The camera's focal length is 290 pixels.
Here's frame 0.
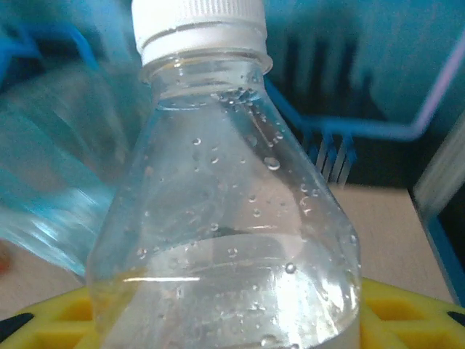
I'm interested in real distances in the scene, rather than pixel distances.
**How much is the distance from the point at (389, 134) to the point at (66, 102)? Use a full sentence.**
As the crow flies, the point at (389, 134) to the point at (66, 102) is 20.2 in.

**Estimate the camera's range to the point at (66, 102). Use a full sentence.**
Seen from the camera, the point at (66, 102) lies at a depth of 13.7 in.

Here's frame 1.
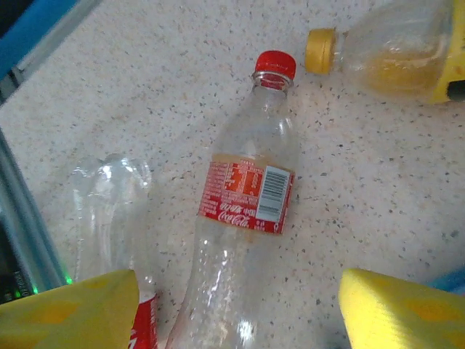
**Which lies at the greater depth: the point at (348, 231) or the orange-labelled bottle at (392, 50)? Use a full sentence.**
In this photo, of the point at (348, 231) and the orange-labelled bottle at (392, 50), the more distant one is the point at (348, 231).

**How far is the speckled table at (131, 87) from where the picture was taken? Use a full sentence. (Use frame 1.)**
From where the picture was taken, the speckled table at (131, 87) is about 11.5 in away.

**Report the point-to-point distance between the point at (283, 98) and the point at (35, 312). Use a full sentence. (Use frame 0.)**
Taking depth into account, the point at (283, 98) and the point at (35, 312) are 18.9 in apart.

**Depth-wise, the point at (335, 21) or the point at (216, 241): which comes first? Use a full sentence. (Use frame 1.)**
Of the two, the point at (335, 21) and the point at (216, 241), the one nearest the camera is the point at (216, 241).

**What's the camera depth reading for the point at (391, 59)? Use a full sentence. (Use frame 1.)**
From the look of it, the point at (391, 59) is 6.8 in from the camera.

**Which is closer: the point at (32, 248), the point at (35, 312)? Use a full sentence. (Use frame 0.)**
Out of the point at (32, 248) and the point at (35, 312), closest to the camera is the point at (35, 312).

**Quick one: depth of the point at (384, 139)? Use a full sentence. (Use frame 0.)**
From the look of it, the point at (384, 139) is 20.3 in from the camera.

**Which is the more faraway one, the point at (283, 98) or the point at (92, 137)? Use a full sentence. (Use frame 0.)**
Of the point at (283, 98) and the point at (92, 137), the more distant from the viewpoint is the point at (283, 98).

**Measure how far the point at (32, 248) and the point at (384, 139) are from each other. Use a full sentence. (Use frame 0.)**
The Euclidean distance from the point at (32, 248) to the point at (384, 139) measures 21.2 in.

